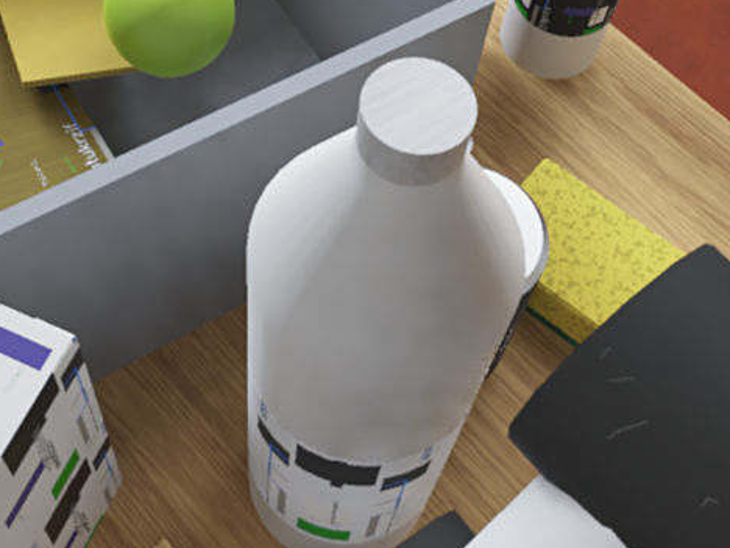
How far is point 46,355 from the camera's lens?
0.402m

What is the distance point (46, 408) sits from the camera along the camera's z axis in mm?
407

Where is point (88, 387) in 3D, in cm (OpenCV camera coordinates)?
(-10.7, 4.4, 44.5)

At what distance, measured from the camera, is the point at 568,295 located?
1.933 ft

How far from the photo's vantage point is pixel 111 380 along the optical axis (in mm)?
582

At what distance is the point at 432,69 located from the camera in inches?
11.82

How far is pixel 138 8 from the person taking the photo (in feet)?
1.750

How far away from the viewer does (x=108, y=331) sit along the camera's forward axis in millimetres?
543

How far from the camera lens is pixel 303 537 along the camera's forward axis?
0.523 m

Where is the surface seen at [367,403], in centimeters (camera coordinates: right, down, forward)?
(0.1, 4.0, 36.3)

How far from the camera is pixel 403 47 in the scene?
48.2 cm
